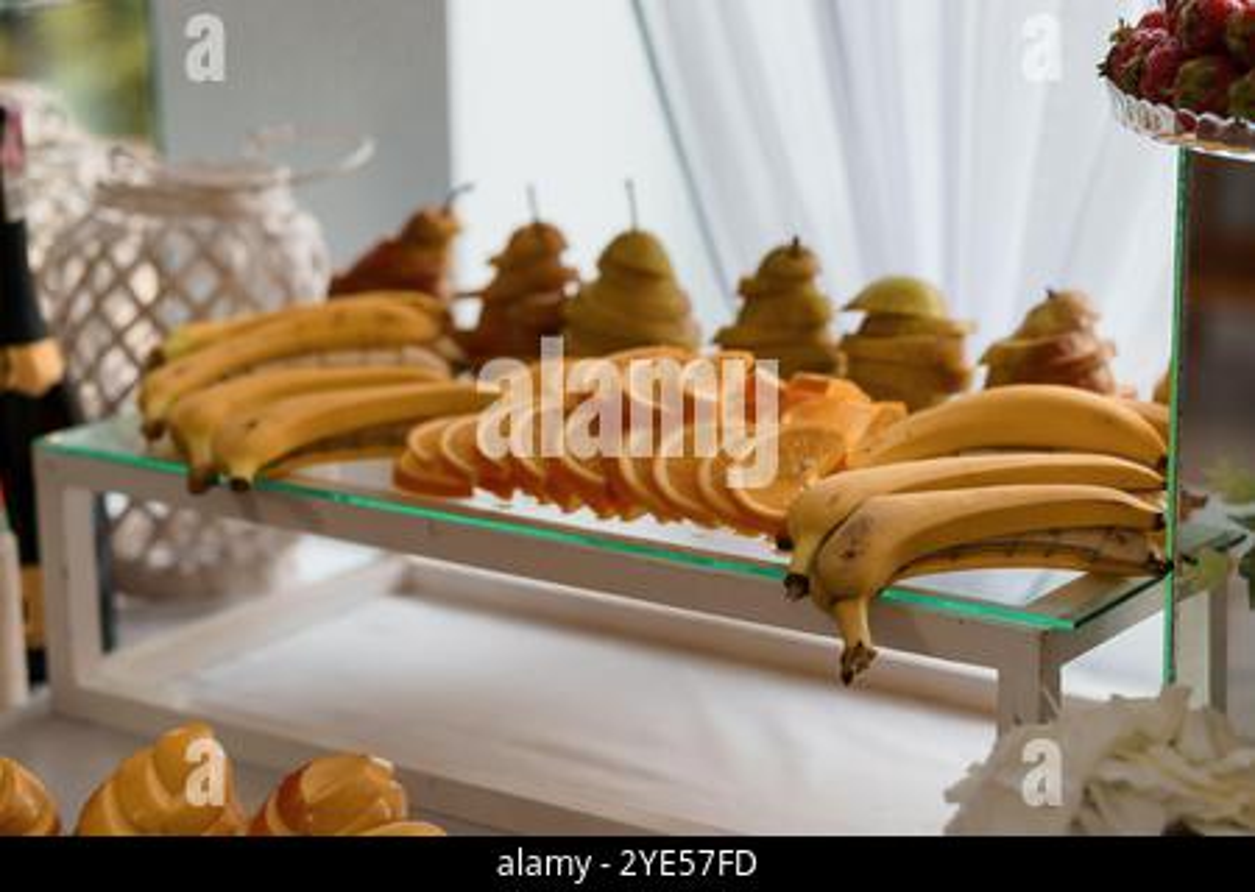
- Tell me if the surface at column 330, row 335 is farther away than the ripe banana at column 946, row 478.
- Yes
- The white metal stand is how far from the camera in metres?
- 1.75 m
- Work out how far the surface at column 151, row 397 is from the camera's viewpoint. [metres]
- 1.89 m
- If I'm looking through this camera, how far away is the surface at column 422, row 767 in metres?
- 1.80 m
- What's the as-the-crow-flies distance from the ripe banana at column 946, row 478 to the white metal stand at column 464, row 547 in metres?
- 0.26 m
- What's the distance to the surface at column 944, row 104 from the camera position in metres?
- 1.96 m
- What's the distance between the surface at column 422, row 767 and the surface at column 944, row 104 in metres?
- 0.49 m
